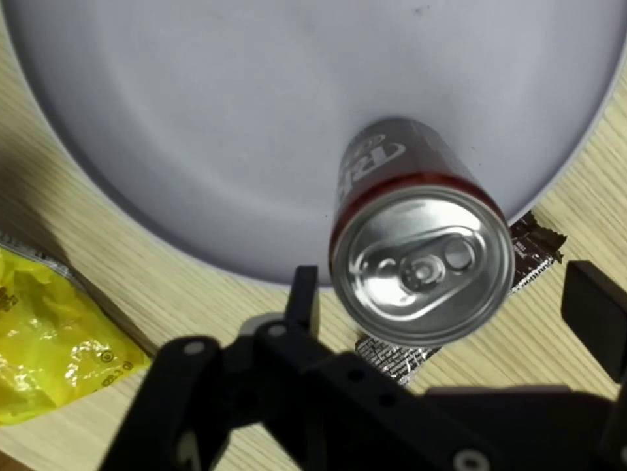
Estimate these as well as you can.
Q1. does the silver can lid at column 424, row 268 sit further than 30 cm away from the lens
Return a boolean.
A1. false

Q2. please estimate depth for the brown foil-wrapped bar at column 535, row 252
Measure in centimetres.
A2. I'd estimate 22.9 cm.

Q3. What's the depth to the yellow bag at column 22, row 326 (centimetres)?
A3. It's about 25.3 cm away.

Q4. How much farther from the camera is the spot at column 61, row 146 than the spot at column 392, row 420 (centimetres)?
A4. 15.1 cm farther.

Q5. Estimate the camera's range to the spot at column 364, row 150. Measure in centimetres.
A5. Depth: 19.2 cm.

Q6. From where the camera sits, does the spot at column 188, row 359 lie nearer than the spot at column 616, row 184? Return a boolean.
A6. true

